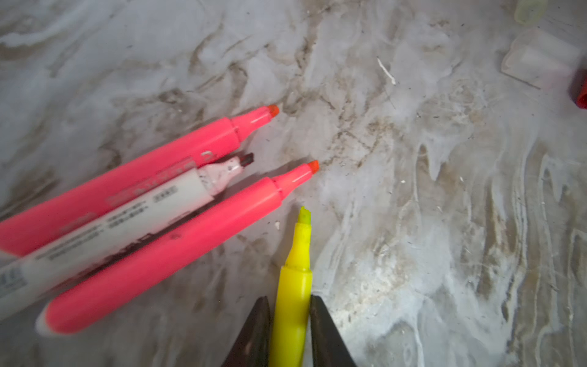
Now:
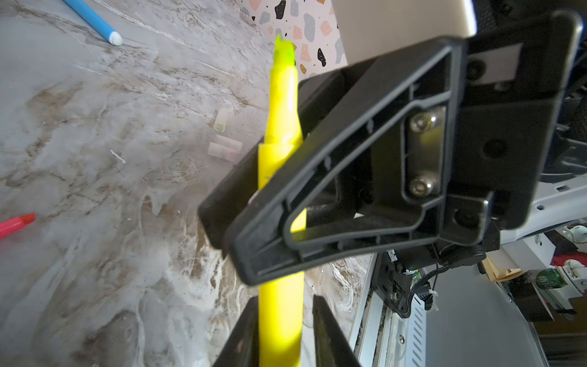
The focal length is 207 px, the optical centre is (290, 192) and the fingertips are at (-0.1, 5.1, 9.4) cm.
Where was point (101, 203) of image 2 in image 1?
[372, 150]
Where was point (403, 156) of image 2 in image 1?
out of view
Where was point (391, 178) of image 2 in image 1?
out of view
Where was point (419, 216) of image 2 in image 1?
out of view
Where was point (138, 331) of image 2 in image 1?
[418, 355]
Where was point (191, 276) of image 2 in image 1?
[477, 292]
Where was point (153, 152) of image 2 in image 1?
[428, 65]
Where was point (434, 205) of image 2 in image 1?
out of view
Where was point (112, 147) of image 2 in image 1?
[380, 55]
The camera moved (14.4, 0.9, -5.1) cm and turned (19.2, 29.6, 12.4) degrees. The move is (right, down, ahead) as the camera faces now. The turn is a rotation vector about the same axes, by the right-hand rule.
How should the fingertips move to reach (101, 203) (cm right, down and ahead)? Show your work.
In image 1: (372, 150)
Lens distortion: small
Without the rotation = (372, 150) rotated by (-19.2, -29.6, -12.4) degrees = (258, 217)
Parallax in x = 258 - 101 = 157 px
Pixels from centre = 258 - 290 = -32 px
Depth = (focal length * move right - pixels from centre * move ahead) / parallax = (207 * 14.4 - (-32) * (-5.1)) / 157 = (2980.8 - 163.2) / 157 = 2817.6 / 157 = 17.9 cm
Right of the camera ≈ -16.4 cm
Down from the camera ≈ 0.8 cm
From the fingertips = (right, down, depth) - fingertips = (-16.4, 0.8, 17.9) - (-0.1, 5.1, 9.4) = (-16.3, -4.3, 8.5) cm
Would the fingertips close on that exact spot? no
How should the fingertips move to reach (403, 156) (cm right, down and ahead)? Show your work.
In image 1: out of view, so can't triangulate
Estimated depth ≈ 7.4 cm
Right of the camera = (x - centre x) * depth / focal length = (403 - 290) * 7.4 / 207 = 4.0 cm
Down from the camera = (y - centre y) * depth / focal length = (156 - 192) * 7.4 / 207 = -1.3 cm
From the fingertips = (right, down, depth) - fingertips = (4.0, -1.3, 7.4) - (-0.1, 5.1, 9.4) = (4.1, -6.4, -2.0) cm
Would the fingertips close on that exact spot? no
